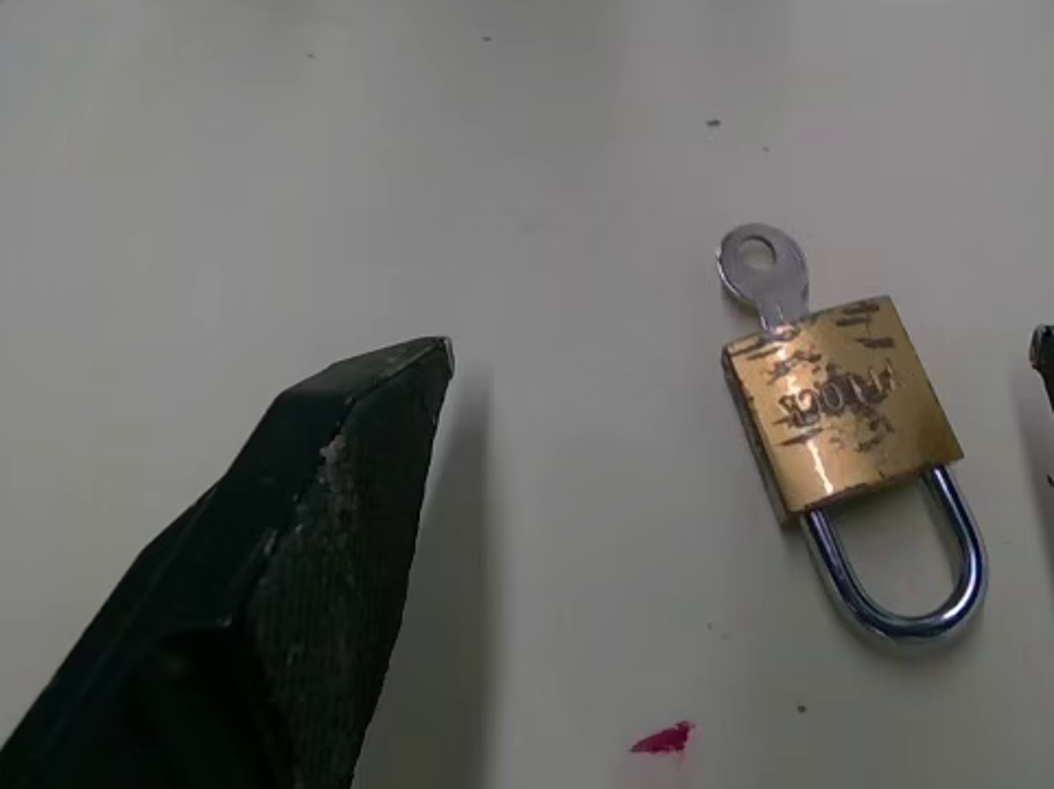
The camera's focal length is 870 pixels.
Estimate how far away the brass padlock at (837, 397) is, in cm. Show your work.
Actual span ≈ 5.6 cm
Edges: (776, 230), (927, 640)
Span in the image = √((927 - 776)² + (640 - 230)²) = 437 px
Depth = focal length × actual span / span in the image = 870 × 5.6 / 437 = 11.1 cm
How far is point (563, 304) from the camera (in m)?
0.119
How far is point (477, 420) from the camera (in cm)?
11.1
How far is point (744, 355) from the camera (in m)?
0.108
